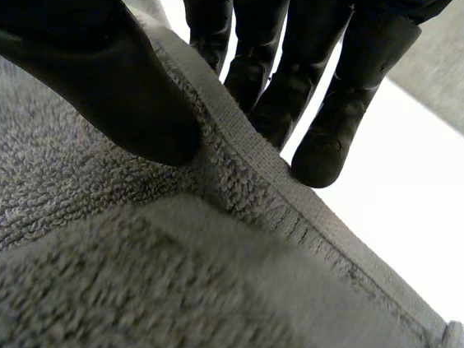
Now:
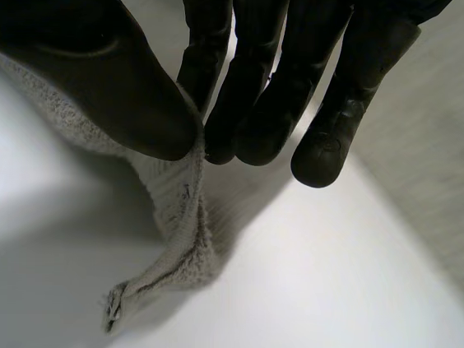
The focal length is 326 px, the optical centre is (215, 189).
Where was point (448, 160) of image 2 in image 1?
out of view
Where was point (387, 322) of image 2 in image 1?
out of view
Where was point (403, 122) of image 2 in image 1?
out of view
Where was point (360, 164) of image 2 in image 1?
out of view
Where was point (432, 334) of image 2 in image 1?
out of view
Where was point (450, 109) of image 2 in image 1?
out of view
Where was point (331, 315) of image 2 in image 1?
out of view
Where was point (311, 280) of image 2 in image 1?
out of view
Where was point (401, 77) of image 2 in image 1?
out of view
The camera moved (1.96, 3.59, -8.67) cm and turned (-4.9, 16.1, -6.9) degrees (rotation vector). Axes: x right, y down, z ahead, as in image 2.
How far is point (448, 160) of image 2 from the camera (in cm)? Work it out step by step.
Same point in image 1: out of view, so can't triangulate
Depth ≈ 54.3 cm
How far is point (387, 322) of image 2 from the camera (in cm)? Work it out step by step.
Same point in image 1: out of view, so can't triangulate
Depth ≈ 38.9 cm
